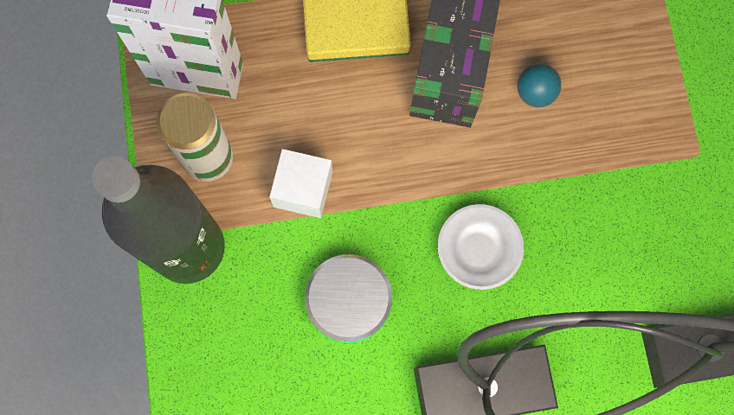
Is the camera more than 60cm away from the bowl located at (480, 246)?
yes

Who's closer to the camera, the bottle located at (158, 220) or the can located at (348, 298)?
the bottle

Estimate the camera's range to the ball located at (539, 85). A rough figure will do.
96cm

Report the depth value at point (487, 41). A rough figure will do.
92cm

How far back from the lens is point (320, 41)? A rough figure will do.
99cm

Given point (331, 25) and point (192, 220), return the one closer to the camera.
point (192, 220)

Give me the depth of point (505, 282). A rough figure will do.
94cm

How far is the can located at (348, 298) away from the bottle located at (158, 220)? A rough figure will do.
24cm

